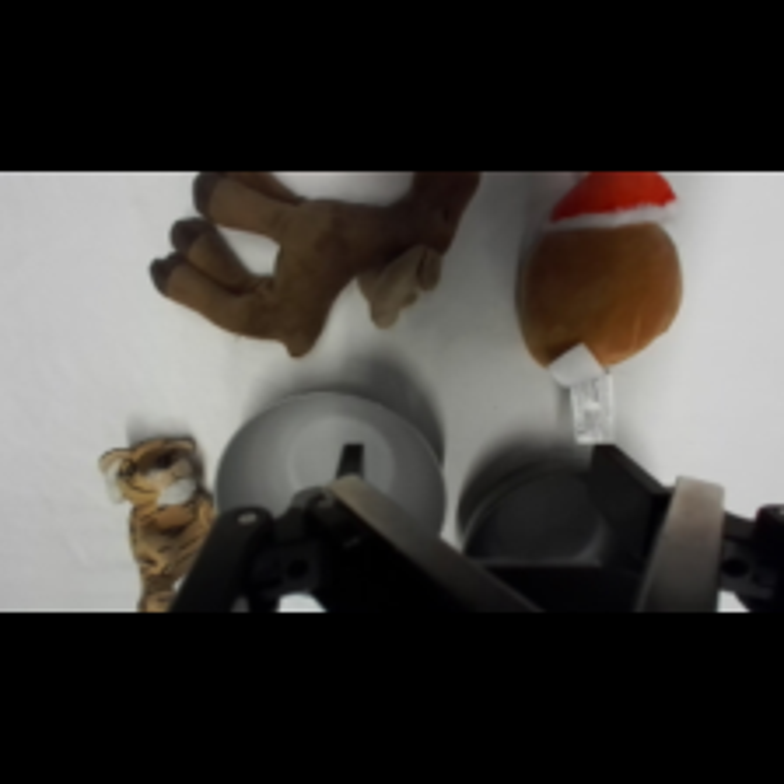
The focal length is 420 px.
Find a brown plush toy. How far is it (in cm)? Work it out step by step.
Pixel: (397, 253)
Endpoints: (155, 264), (439, 264)
Size in pixels = 439 - 155 = 284 px
True size ≈ 19.6 cm
Depth = focal length * true size / size in pixels = 420 * 19.6 / 284 = 29.0 cm
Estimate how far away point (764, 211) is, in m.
0.31
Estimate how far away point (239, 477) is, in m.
0.33
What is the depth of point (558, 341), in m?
0.28
